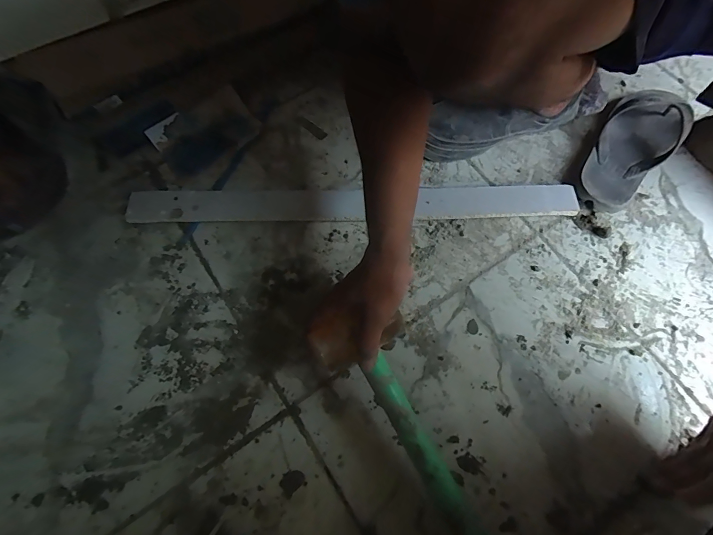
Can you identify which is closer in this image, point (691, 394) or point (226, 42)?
point (691, 394)

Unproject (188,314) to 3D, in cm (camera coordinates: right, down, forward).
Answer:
(-21.4, 6.0, 45.8)

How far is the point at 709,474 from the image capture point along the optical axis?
0.34 metres

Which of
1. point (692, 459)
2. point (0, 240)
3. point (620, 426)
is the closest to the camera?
point (692, 459)

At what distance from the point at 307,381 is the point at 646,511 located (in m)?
0.38

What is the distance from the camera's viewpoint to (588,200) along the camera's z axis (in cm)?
50.3

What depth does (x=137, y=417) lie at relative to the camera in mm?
420

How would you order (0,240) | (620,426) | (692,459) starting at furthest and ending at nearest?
(0,240)
(620,426)
(692,459)

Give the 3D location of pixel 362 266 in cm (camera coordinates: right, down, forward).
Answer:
(0.6, -0.1, 36.5)

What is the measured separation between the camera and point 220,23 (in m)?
0.51

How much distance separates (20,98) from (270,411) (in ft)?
1.59

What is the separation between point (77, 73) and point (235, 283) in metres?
0.30

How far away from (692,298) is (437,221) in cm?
34.7

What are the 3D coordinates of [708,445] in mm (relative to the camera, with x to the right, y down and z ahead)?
(348, 175, 355)

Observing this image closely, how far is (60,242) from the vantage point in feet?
1.63

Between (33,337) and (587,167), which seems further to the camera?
(587,167)

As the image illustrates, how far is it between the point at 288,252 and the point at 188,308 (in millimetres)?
146

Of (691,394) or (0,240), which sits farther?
(0,240)

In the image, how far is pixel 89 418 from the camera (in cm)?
42.0

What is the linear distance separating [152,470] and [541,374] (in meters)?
0.46

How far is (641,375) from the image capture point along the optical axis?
43.9 cm

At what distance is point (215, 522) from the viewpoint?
38.3 centimetres

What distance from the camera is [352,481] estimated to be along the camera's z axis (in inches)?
15.56
